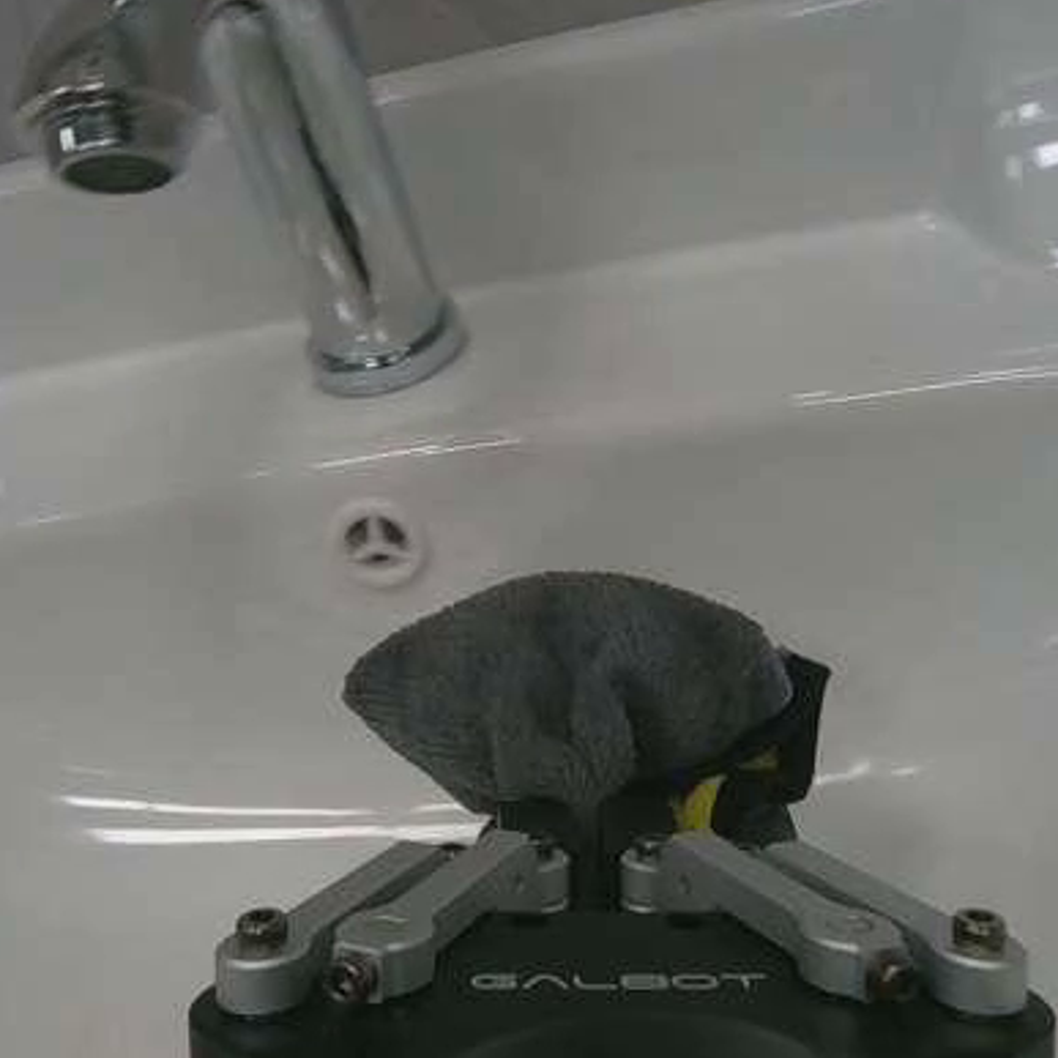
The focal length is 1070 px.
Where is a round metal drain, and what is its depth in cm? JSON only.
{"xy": [381, 545], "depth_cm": 30.8}
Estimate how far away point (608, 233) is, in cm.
34.2
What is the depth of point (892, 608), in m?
0.288
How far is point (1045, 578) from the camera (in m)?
0.276
